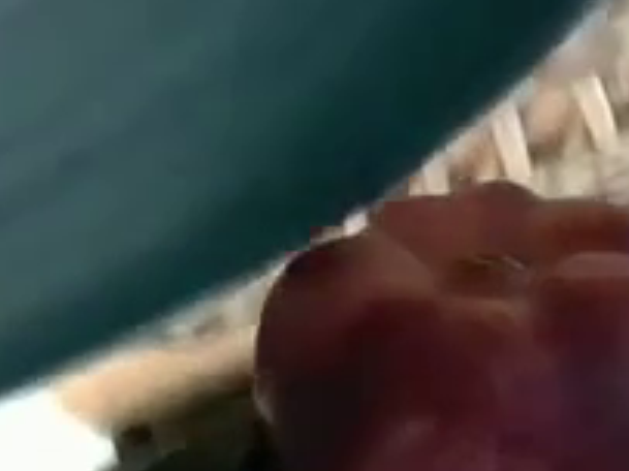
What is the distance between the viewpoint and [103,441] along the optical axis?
1.027 feet

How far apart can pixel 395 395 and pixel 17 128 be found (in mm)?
46

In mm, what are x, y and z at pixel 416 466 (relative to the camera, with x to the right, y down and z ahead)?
(8, 18, 76)

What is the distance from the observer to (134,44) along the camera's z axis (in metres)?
0.09

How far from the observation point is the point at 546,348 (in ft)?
0.26

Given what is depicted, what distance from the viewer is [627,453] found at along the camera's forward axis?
0.251ft

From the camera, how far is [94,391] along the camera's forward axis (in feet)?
0.89

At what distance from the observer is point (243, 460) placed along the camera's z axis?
0.09m

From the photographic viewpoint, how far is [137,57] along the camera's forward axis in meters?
0.09

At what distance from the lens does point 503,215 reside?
0.10m

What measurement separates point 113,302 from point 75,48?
0.079 ft

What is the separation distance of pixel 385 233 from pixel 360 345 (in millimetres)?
17

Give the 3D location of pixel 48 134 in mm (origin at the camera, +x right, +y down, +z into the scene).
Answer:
(-25, -9, 99)

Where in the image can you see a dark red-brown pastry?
(497, 444)
